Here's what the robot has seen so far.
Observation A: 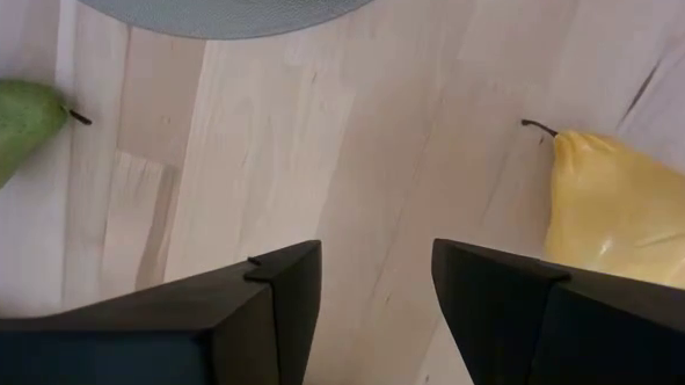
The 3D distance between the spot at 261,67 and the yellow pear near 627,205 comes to 21 cm.
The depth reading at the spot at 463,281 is 9 cm.
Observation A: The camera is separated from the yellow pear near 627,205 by 18 cm.
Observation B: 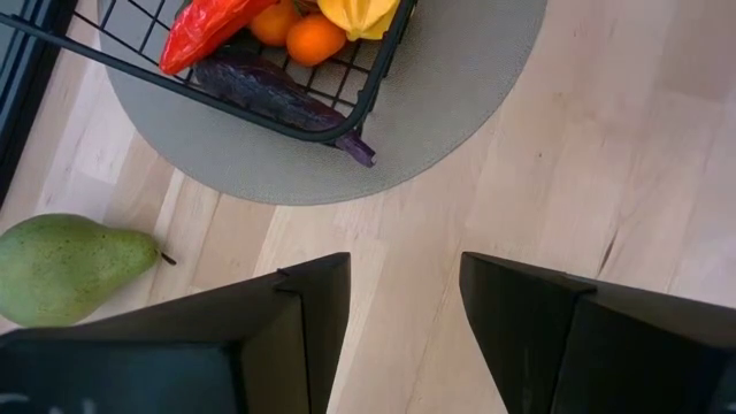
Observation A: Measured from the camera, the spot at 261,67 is 24 cm away.
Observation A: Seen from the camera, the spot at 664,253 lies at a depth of 17 cm.
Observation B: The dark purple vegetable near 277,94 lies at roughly 26 cm from the camera.
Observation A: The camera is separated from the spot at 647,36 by 21 cm.
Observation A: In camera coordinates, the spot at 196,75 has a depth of 24 cm.
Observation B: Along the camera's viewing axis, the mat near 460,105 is 30 cm out.
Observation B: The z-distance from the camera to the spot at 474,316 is 10 cm.
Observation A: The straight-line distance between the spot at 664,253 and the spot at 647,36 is 12 cm.
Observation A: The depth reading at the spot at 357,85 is 23 cm.
